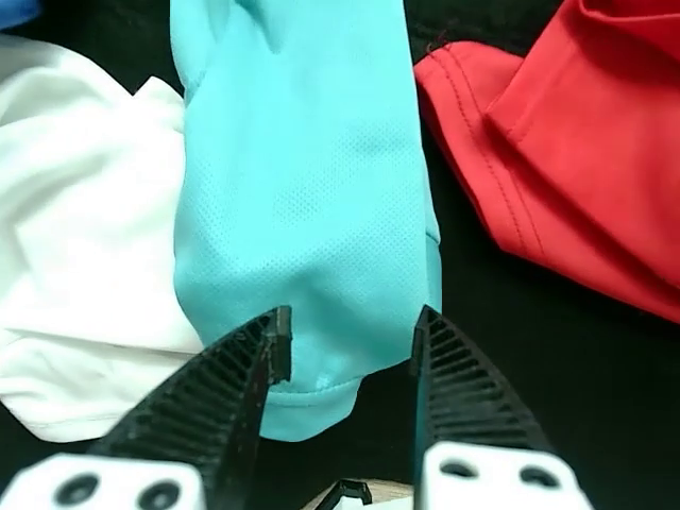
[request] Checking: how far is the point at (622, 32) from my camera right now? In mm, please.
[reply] 184 millimetres.
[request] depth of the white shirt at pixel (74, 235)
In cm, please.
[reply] 20.1 centimetres.
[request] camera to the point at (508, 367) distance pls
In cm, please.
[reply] 21.1 centimetres.
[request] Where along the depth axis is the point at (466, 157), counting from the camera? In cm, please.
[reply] 19.4 centimetres.
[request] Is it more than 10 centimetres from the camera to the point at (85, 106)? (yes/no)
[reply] Yes.
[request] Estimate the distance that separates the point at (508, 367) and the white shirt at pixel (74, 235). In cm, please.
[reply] 19.3 centimetres.
